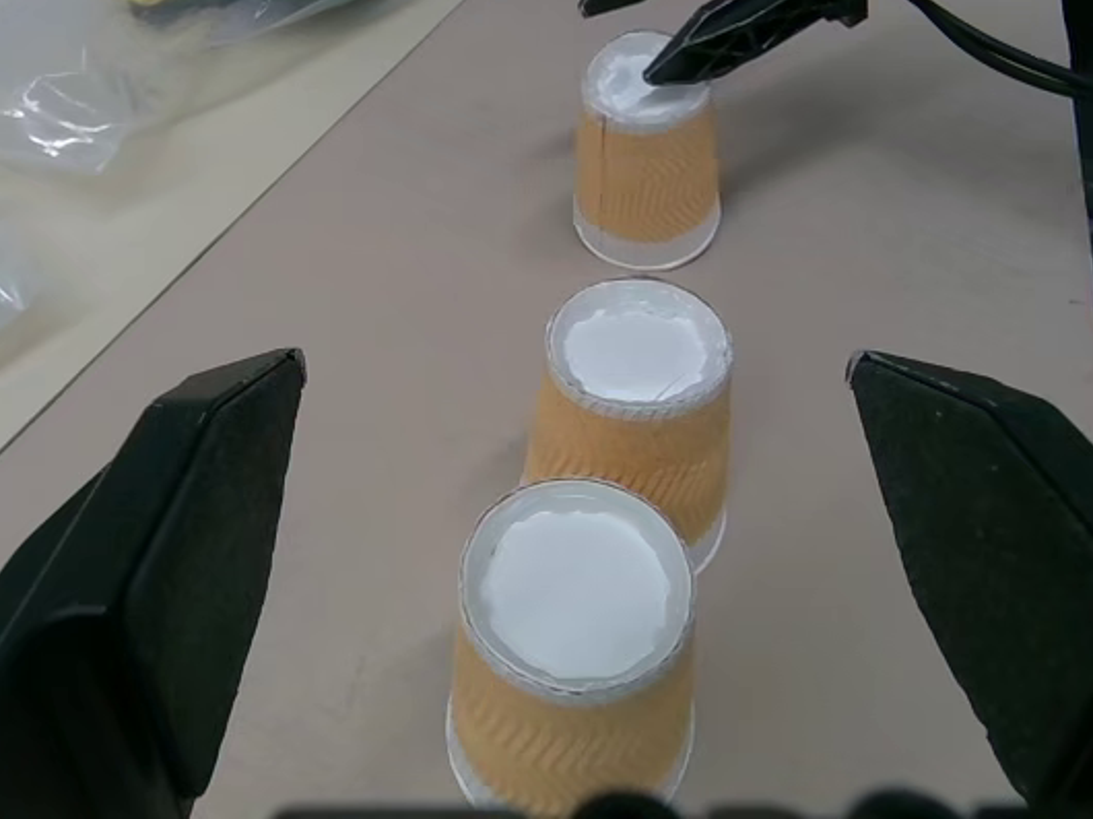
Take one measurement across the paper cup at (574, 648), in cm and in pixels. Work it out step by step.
True size ≈ 5.0 cm
Endpoints: (457, 647), (690, 650)
Size in the image = √((690 − 457)² + (650 − 647)²) = 233 px
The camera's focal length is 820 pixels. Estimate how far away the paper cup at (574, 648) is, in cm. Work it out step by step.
Distance from the camera = focal length × true size ÷ size in the image = 820 × 5.0 ÷ 233 = 17.6 cm
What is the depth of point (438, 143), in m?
0.453
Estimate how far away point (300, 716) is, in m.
0.236
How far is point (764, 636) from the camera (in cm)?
24.6
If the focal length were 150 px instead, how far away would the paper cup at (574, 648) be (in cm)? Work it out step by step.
Distance from the camera = focal length × true size ÷ size in the image = 150 × 5.0 ÷ 233 = 3.2 cm
